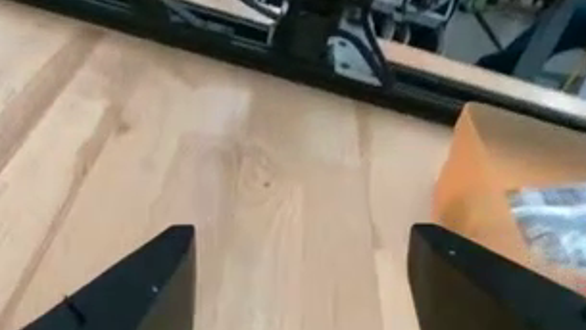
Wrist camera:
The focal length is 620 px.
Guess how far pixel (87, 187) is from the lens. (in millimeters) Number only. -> 369
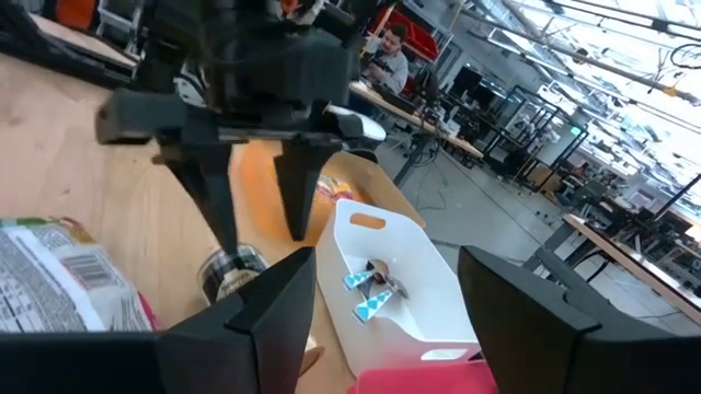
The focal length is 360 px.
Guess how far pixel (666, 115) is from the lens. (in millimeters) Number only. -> 4419
